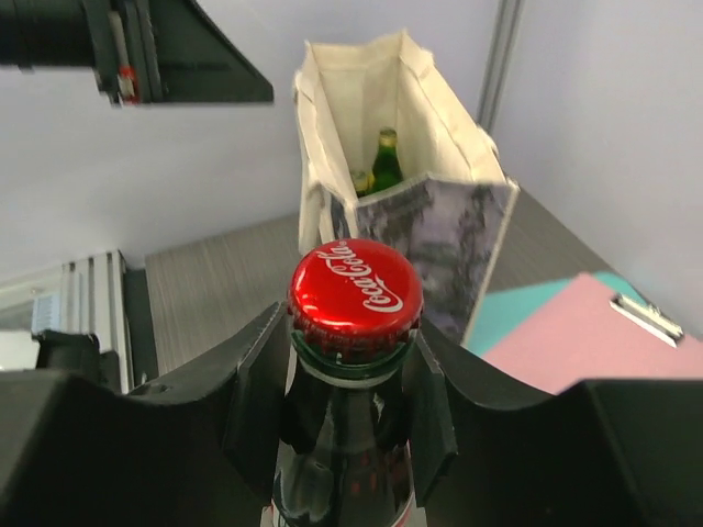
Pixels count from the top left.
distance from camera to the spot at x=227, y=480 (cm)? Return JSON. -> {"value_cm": 7.1}
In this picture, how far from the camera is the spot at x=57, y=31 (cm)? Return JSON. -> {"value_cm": 23.1}
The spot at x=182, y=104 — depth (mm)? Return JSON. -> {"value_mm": 254}
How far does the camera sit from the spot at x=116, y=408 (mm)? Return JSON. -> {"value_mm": 41}
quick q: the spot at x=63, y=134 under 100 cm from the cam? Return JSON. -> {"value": true}
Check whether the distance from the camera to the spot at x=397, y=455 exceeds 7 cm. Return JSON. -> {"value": true}
